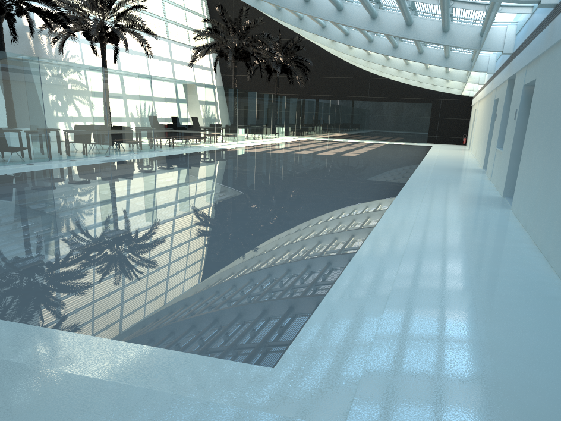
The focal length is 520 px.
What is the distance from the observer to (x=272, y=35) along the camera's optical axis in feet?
135

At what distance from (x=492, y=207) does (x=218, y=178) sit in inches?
251

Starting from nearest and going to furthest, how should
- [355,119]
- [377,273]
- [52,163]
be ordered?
[377,273], [52,163], [355,119]

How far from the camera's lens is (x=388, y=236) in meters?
7.19

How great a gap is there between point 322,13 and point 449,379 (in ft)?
45.5

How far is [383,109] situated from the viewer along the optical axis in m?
38.2

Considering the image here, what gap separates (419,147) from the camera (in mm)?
33074

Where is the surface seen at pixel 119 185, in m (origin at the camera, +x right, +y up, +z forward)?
(-3.36, 0.50, 11.13)

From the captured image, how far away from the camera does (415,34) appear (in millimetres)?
14770

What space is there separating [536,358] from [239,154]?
59.7ft

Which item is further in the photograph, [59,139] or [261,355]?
[59,139]

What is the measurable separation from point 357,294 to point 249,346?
151 centimetres

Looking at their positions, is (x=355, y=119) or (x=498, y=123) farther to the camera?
(x=355, y=119)

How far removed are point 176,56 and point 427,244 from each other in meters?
32.2

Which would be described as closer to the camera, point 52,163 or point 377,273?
point 377,273

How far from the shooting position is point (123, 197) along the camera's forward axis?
9.70 metres

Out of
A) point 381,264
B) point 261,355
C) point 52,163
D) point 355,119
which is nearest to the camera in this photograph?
point 261,355

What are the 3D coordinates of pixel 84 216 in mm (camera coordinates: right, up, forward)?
(-2906, -90, 7813)

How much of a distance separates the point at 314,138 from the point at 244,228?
32.2 metres

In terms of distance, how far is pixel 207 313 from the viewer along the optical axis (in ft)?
13.5

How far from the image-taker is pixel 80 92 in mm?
16188

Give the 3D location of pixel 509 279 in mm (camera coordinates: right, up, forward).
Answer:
(2337, -700, 5250)

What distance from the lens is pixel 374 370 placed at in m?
3.13
